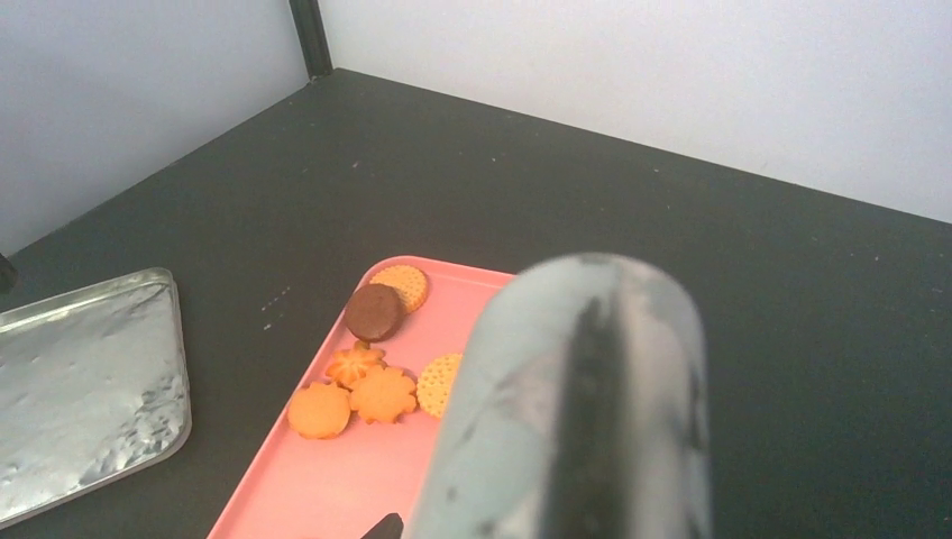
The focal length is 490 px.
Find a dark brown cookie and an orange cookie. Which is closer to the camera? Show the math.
Dark brown cookie: at (375, 311), depth: about 35.9 cm
Orange cookie: at (382, 398), depth: about 31.9 cm
Depths: 31.9 < 35.9
Closer: orange cookie
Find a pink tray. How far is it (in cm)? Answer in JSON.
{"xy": [319, 489], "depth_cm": 29.2}
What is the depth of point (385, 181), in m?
0.518
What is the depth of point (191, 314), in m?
0.396
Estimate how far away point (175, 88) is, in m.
0.600
